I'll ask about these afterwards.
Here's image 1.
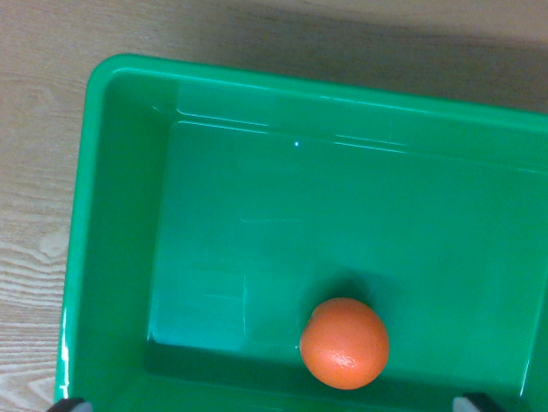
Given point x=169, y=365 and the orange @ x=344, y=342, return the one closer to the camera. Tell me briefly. The orange @ x=344, y=342 is nearer.
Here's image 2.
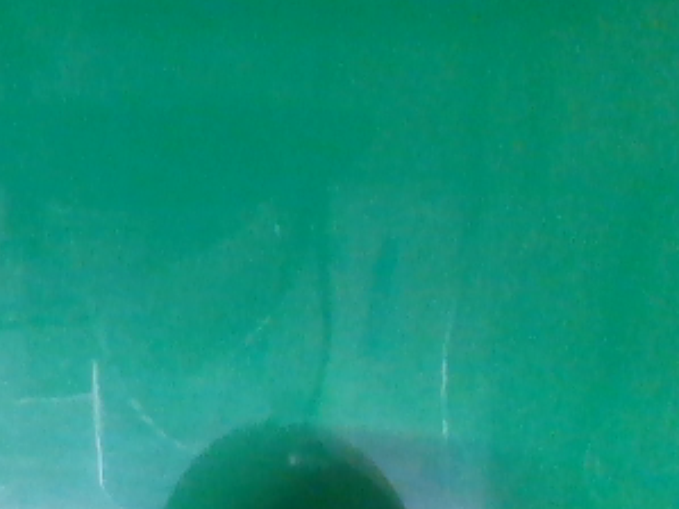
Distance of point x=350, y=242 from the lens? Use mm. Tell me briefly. Its depth is about 298 millimeters.
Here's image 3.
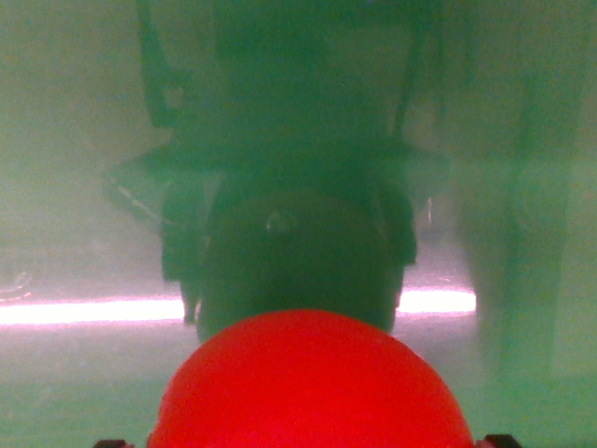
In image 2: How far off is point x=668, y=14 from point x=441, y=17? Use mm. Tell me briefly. It's about 47 millimeters.
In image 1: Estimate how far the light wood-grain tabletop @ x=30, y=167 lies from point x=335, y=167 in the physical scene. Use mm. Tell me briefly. About 258 millimeters.
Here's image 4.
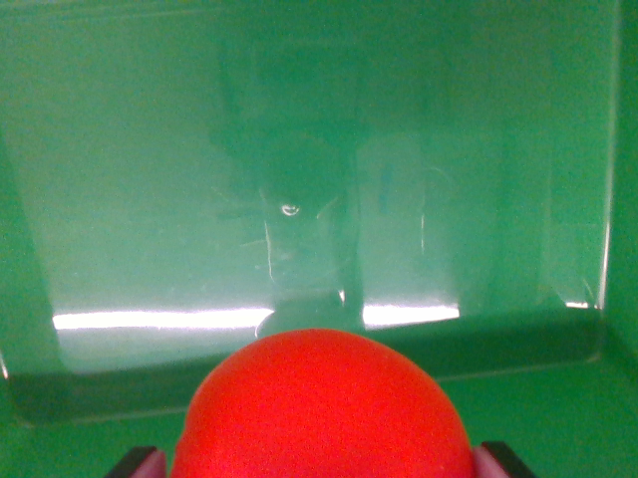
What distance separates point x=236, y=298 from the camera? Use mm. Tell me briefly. Maybe 333 millimeters.
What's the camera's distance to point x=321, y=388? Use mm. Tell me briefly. 122 millimeters, roughly.
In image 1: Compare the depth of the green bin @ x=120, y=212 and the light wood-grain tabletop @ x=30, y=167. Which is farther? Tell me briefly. I think the light wood-grain tabletop.
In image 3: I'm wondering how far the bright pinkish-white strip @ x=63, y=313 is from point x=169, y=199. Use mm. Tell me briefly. About 43 millimeters apart.
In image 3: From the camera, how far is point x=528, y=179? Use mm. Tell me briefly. Depth: 174 millimeters.
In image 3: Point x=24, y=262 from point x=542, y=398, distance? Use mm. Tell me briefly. The distance is about 148 millimeters.
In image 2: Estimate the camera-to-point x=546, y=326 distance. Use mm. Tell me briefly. I'd estimate 308 millimeters.
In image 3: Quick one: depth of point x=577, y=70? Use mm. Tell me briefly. Estimated at 165 millimeters.
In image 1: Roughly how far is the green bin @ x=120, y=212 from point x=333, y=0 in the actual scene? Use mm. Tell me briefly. It comes to 241 millimeters.
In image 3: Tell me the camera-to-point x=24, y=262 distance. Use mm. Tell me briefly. Looks like 176 millimeters.
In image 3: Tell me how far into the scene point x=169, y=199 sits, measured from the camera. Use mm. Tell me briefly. 172 millimeters, roughly.
